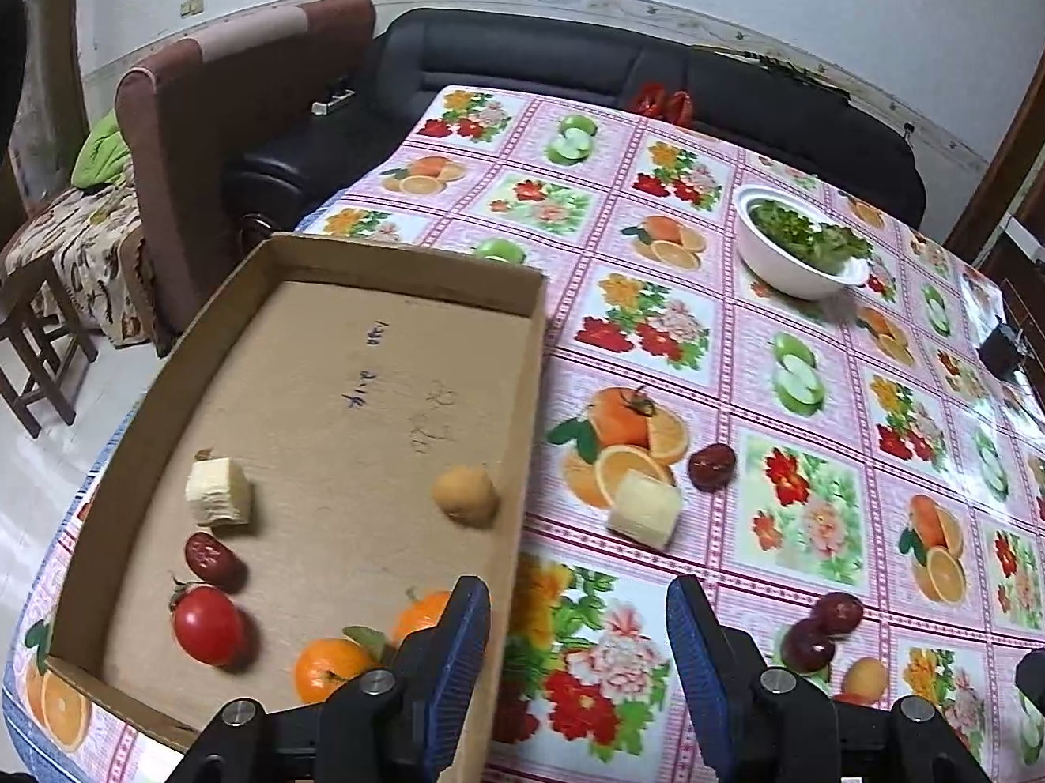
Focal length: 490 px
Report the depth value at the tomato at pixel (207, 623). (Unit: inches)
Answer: 5.8 inches
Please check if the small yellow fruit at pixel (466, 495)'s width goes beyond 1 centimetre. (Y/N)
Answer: Y
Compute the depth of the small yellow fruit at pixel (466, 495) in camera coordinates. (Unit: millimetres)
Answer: 218 millimetres
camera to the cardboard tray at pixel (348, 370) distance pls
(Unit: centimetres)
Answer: 26.3 centimetres
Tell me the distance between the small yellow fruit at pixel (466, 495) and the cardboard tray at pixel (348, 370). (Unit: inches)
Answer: 4.7 inches
